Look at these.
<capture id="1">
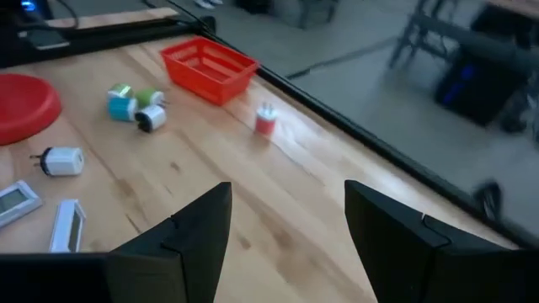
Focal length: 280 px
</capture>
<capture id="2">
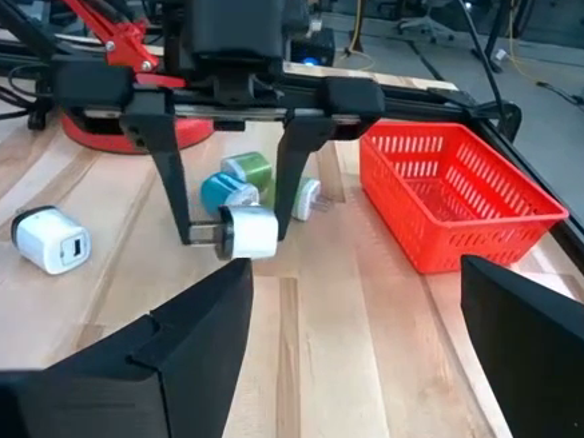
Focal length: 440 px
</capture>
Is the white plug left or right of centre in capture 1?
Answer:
Left.
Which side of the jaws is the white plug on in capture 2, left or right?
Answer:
Left.
